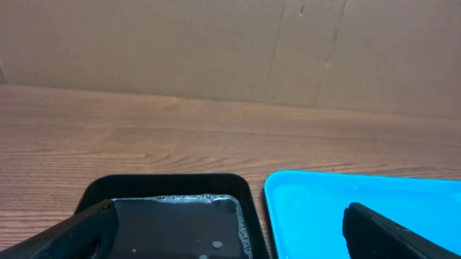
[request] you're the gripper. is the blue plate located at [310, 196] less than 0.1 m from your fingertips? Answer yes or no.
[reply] no
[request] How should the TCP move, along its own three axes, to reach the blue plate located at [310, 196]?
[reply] 0.116 m right; 0.166 m down; 0.194 m forward
